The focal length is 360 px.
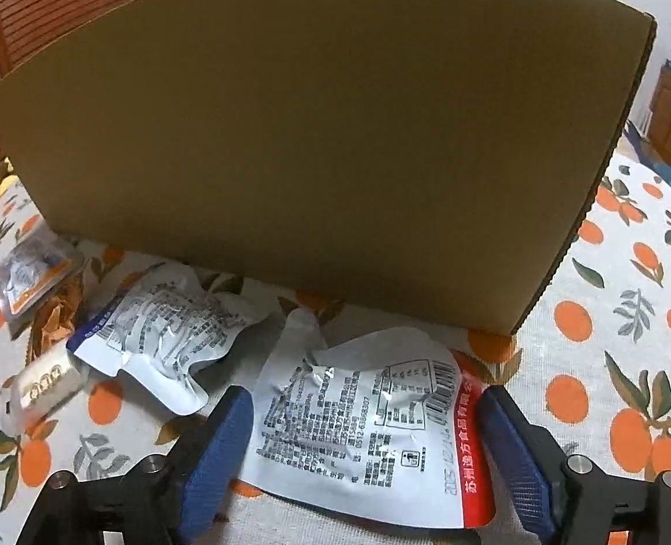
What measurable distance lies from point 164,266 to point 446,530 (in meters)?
0.164

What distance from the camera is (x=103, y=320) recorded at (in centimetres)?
13.8

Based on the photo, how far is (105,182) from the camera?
135 millimetres

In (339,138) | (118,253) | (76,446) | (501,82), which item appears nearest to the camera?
(501,82)

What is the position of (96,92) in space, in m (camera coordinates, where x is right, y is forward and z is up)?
(-0.085, 0.093, 0.064)

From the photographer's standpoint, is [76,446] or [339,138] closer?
[339,138]

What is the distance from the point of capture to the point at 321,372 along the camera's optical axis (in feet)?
0.355

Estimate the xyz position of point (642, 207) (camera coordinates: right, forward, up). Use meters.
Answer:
(0.214, 0.179, 0.051)

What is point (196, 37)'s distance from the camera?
7.2 cm

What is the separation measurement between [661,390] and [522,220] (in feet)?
0.375

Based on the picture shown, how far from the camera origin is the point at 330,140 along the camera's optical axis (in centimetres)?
8.8

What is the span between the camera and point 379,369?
107 mm

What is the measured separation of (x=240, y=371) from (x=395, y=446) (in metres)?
0.067

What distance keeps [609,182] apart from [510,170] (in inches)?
7.94

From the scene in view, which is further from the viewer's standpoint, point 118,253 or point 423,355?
point 118,253

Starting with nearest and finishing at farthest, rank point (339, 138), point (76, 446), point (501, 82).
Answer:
point (501, 82), point (339, 138), point (76, 446)

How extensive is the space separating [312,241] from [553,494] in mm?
105

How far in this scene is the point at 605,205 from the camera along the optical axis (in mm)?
180

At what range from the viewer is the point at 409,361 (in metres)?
0.110

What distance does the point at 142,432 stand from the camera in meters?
0.114

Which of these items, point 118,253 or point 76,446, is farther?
point 118,253

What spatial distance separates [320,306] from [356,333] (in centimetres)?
2.0

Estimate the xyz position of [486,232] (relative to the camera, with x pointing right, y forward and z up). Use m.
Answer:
(0.042, 0.094, 0.012)
